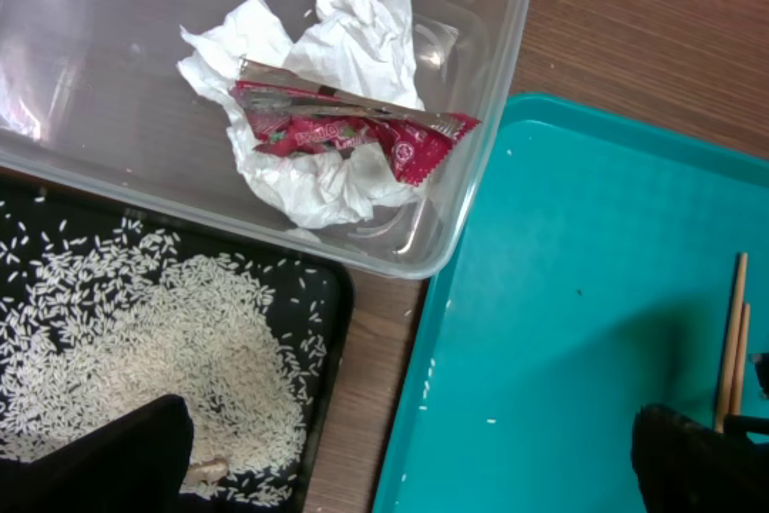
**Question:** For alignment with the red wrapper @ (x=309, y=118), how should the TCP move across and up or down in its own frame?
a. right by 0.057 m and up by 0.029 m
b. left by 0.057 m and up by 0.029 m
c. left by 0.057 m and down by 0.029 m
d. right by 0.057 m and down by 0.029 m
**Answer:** b

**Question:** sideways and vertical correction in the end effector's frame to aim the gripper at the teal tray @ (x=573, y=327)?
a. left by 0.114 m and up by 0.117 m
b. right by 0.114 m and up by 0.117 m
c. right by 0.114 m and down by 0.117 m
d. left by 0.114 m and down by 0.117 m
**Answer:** c

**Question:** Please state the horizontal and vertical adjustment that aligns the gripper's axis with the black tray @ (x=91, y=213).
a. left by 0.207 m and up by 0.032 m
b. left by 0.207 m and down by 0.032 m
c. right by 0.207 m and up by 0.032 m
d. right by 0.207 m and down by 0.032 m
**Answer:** b

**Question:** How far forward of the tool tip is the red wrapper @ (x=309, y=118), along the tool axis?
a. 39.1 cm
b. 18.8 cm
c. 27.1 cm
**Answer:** b

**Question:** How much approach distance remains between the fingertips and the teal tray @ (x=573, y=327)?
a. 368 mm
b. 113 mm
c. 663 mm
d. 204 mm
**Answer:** d

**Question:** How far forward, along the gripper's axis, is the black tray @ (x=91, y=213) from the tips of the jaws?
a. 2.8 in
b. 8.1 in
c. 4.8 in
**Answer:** b

